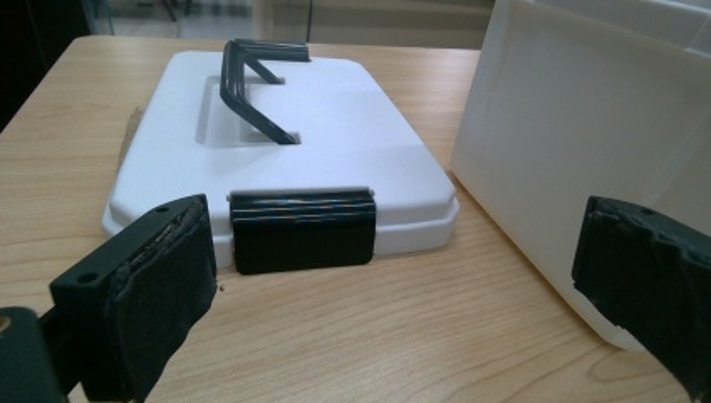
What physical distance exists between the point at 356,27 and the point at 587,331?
1550 mm

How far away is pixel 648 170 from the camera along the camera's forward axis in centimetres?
13.8

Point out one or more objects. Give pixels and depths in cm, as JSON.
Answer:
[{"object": "bin wall", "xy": [544, 158], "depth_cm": 18.2}, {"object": "white lid", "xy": [285, 143], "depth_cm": 21.3}]

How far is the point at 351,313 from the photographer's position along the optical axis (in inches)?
6.28

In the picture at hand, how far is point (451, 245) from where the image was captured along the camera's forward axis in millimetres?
204

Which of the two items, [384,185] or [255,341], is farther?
[384,185]

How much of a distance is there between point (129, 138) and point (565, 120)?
0.26 m

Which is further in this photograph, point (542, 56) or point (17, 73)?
point (17, 73)

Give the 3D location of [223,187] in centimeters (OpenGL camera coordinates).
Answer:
(-6.3, 0.7, -17.3)

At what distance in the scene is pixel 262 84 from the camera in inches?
10.98

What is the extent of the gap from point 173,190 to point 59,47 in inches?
51.85

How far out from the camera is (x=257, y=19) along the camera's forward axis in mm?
1655

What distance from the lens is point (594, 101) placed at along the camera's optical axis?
0.15 metres

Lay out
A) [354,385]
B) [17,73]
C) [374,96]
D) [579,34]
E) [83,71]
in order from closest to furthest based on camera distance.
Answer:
[354,385]
[579,34]
[374,96]
[83,71]
[17,73]

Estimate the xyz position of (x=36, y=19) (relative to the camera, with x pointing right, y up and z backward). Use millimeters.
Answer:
(-899, 513, -1019)

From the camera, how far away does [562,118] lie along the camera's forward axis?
0.557 feet

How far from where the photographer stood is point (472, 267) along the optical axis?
0.19 m

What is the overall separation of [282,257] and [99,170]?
0.439 feet
